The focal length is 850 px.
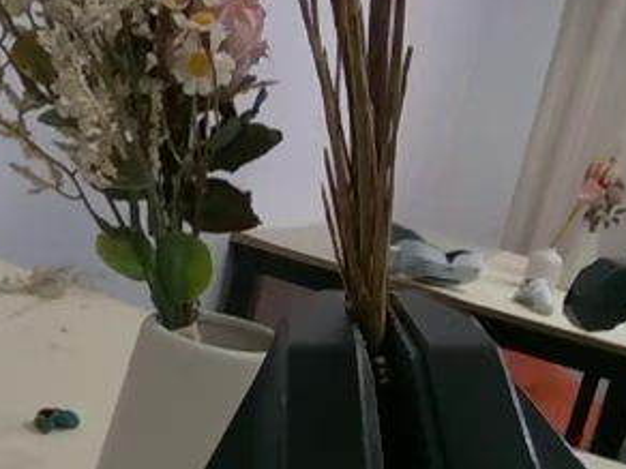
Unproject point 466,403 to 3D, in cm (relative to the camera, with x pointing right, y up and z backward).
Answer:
(1.3, -1.4, -7.0)

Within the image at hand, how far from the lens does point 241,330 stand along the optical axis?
0.31 metres

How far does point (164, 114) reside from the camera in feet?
0.92

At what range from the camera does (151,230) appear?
303 mm

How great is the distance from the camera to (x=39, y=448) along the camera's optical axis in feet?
1.57

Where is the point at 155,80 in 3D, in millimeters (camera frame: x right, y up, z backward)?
(-51, 50, -275)

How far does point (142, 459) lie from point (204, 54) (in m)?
0.14

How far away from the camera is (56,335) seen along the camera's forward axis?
0.68 m

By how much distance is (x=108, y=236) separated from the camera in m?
0.32

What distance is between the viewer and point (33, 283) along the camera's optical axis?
80.2 cm

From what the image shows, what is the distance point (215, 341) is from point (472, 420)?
0.24 meters

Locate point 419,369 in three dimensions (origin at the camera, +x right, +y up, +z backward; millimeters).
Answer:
(9, -12, -75)

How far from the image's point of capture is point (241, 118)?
0.29 metres

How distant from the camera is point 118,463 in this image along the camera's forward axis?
28.5 centimetres
